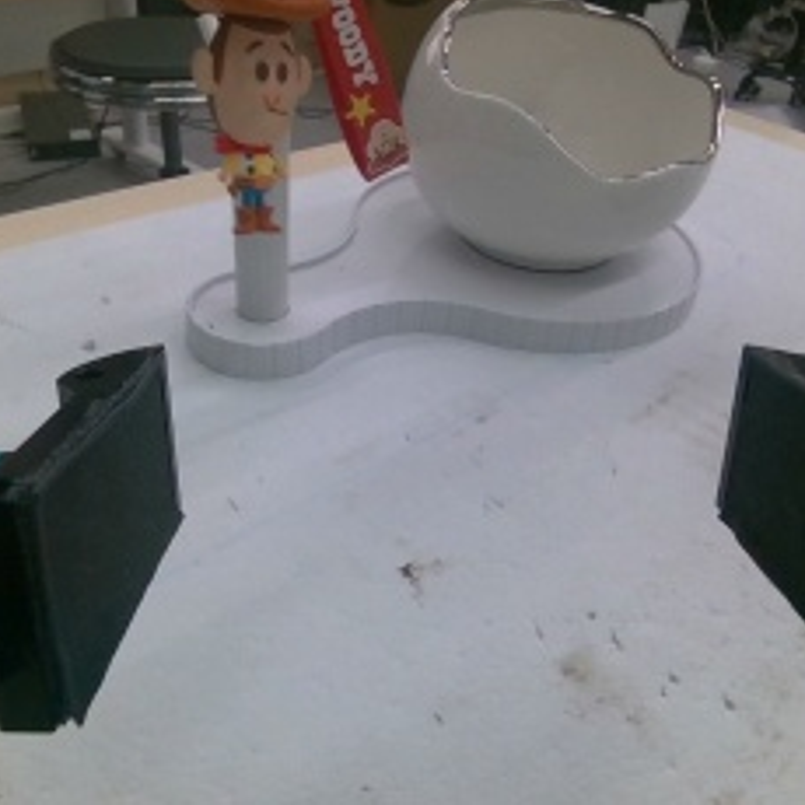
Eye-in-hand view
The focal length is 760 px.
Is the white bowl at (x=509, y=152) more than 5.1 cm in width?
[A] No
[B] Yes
B
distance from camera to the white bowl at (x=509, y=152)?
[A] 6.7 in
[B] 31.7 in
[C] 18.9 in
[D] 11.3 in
D
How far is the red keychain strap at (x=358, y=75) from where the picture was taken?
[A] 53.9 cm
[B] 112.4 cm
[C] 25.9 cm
C
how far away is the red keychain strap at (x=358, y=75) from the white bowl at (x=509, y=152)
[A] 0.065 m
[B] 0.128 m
A
